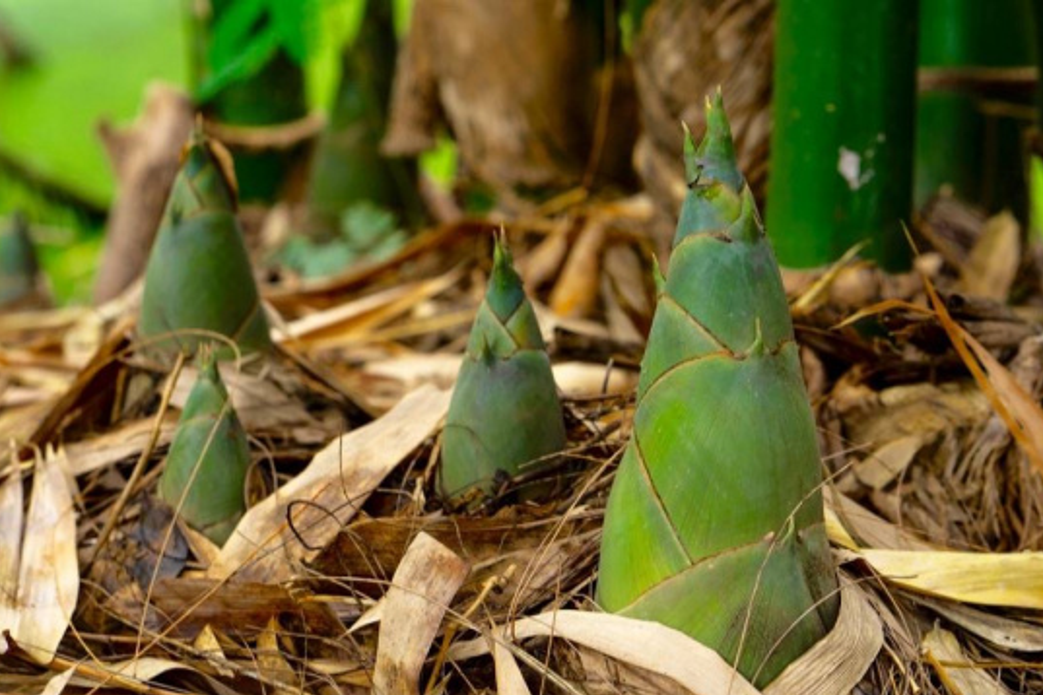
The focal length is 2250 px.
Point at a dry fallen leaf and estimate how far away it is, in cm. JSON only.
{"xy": [327, 492], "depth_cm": 102.6}
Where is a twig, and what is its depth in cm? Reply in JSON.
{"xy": [138, 466], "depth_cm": 105.2}
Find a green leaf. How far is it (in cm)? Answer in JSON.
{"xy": [241, 65], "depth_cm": 140.7}
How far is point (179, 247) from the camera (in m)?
1.113
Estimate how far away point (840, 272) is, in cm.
114.5
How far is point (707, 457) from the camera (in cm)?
85.8
